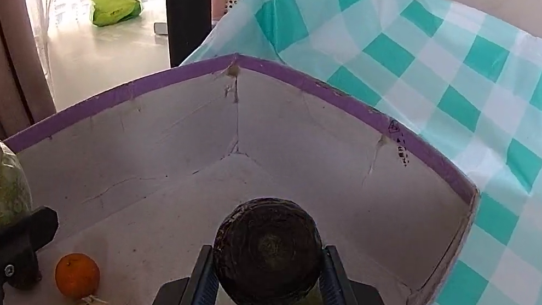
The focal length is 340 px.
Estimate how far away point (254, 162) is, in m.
0.36
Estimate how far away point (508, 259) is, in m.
0.27
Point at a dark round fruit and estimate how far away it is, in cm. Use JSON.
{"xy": [266, 246], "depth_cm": 11.6}
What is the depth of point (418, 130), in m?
0.34
